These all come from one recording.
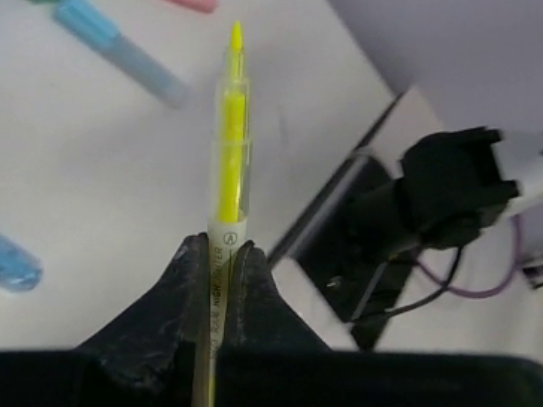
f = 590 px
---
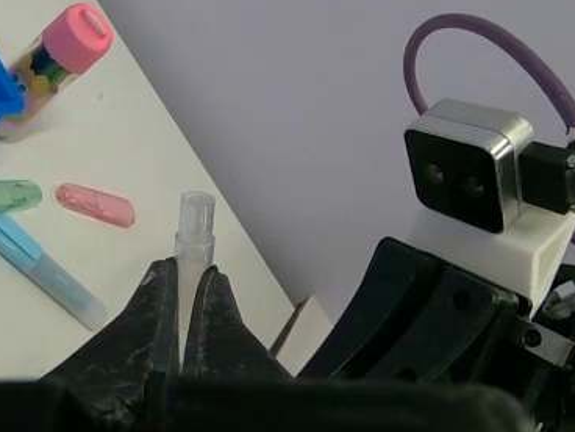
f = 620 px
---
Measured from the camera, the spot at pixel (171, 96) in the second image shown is 0.797 metres away.
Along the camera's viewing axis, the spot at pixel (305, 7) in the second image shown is 0.727 metres out.
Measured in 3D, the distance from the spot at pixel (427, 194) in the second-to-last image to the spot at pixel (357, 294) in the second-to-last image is 0.115 metres.
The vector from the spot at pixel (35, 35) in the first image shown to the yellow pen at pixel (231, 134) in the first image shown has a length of 0.326 metres.
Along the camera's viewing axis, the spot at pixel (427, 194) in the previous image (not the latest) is 0.469 metres out.
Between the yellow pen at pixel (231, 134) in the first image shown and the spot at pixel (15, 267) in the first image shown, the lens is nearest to the yellow pen at pixel (231, 134) in the first image shown.
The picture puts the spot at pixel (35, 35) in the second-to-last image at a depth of 0.397 metres.
